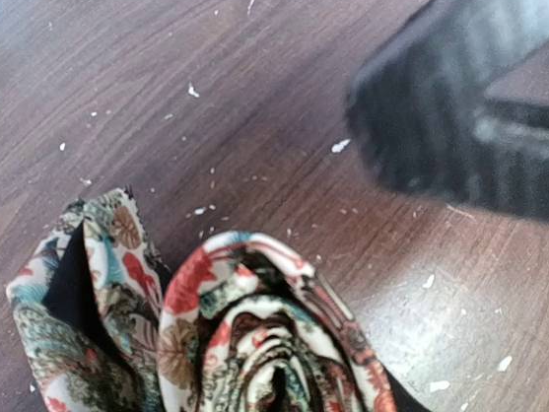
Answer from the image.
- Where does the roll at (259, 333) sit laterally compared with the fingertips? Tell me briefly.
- 0.2 centimeters to the right, roughly.
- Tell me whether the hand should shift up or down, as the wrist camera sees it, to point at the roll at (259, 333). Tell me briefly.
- Looks like up.
